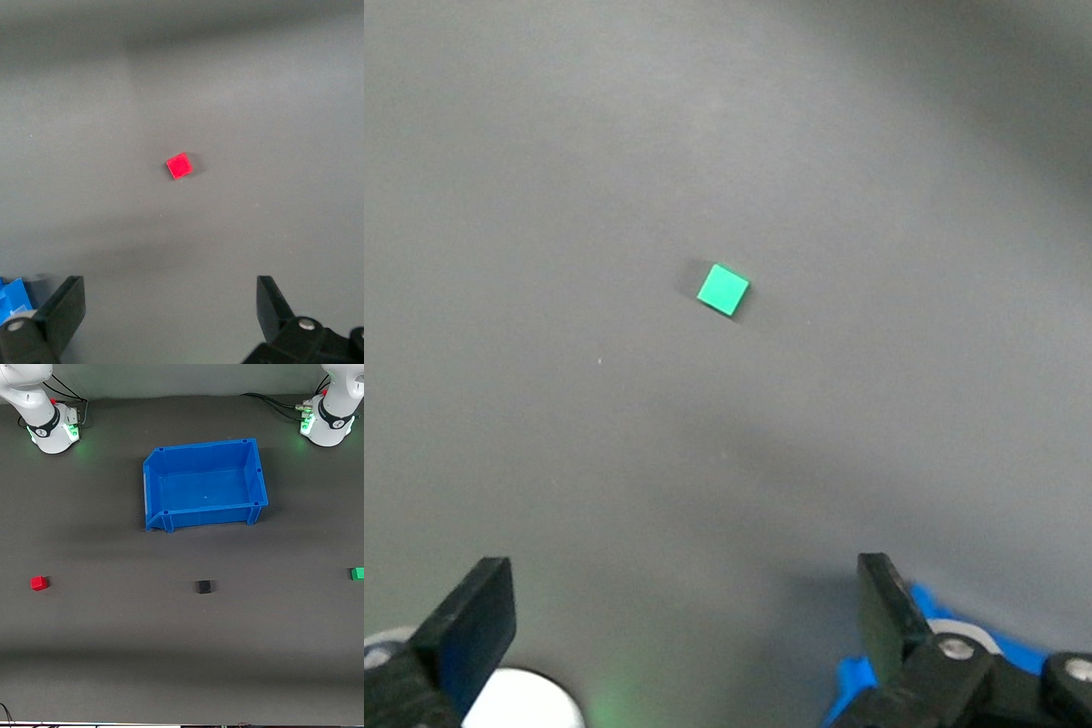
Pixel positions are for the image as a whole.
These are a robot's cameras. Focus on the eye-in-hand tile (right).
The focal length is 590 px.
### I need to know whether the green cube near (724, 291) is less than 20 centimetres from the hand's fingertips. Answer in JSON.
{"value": false}

